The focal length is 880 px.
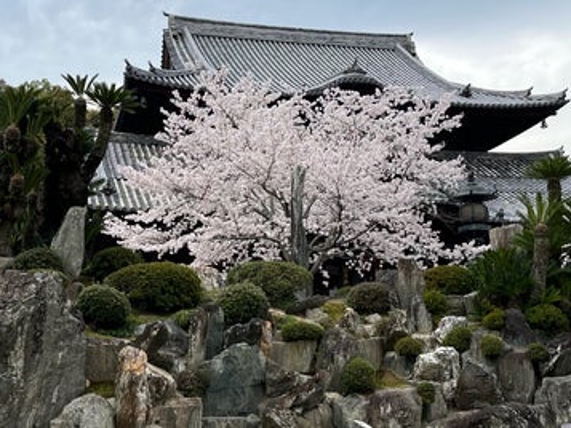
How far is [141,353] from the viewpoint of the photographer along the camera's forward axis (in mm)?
11279

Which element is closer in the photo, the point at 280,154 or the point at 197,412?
the point at 197,412

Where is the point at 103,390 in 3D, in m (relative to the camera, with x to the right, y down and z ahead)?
(-2.41, 2.34, 11.48)

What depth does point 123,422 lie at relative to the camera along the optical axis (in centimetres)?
1077

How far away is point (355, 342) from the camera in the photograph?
13536mm

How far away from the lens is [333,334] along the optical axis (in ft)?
44.3

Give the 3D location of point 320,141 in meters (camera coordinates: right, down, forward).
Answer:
(0.88, -1.83, 22.12)

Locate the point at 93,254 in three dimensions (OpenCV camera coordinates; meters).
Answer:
(-3.65, 0.78, 16.51)

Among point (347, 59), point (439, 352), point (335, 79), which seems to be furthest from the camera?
point (347, 59)

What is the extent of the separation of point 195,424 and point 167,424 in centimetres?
43

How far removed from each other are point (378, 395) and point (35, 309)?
5.04 meters

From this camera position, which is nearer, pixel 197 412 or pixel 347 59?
pixel 197 412

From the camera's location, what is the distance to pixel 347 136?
23.5 m

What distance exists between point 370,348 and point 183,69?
18998 mm

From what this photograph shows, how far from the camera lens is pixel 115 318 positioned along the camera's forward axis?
12932mm

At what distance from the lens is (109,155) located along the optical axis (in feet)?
87.5

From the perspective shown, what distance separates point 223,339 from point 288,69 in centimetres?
2311

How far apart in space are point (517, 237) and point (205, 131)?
863 cm

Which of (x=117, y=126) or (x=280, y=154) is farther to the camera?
(x=117, y=126)

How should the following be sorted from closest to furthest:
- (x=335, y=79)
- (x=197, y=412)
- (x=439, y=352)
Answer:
1. (x=197, y=412)
2. (x=439, y=352)
3. (x=335, y=79)

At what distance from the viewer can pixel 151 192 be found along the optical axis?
2296cm

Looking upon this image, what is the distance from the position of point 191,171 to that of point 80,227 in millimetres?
5400

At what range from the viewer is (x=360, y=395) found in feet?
42.2
